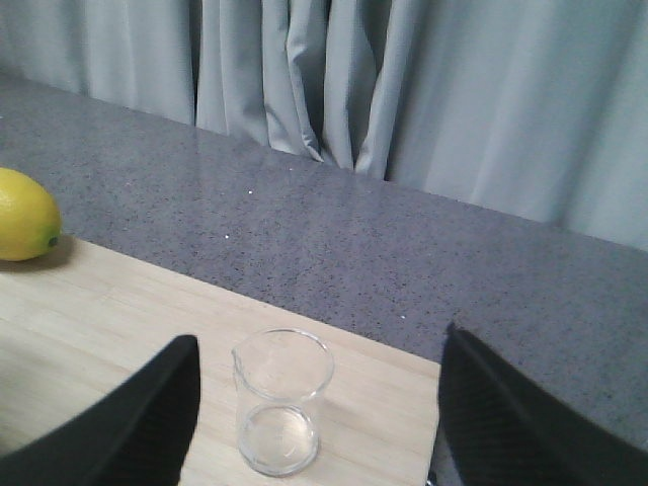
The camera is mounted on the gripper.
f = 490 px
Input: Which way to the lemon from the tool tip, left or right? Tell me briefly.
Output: Left, as far as I can tell.
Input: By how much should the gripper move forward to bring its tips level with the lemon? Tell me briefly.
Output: Looks like 24.0 cm.
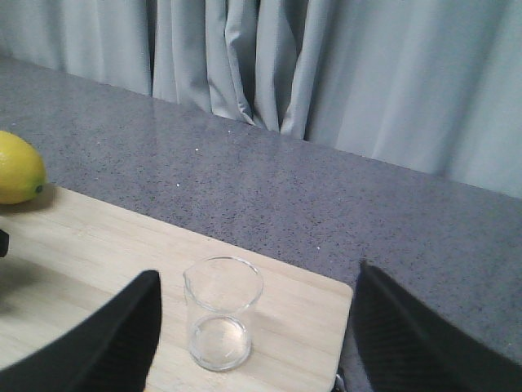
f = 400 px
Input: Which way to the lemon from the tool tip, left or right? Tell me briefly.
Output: Left, as far as I can tell.
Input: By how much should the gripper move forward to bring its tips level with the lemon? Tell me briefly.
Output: Looks like 24.5 cm.
